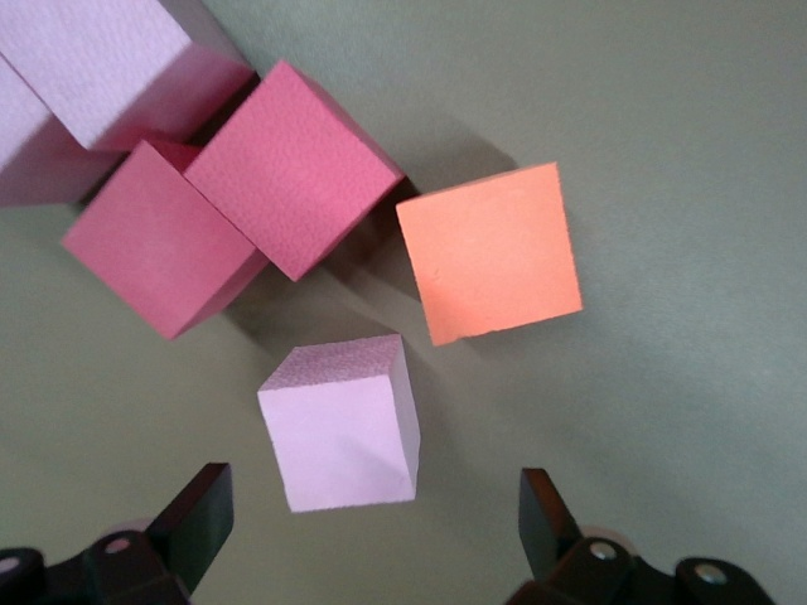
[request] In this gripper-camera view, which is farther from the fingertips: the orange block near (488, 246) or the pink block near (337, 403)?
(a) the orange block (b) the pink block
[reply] (a)
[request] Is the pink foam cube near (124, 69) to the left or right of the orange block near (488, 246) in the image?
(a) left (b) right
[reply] (a)
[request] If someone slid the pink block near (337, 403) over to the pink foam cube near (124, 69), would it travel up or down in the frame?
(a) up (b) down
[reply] (a)
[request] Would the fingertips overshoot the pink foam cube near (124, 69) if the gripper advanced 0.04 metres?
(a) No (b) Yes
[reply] (b)
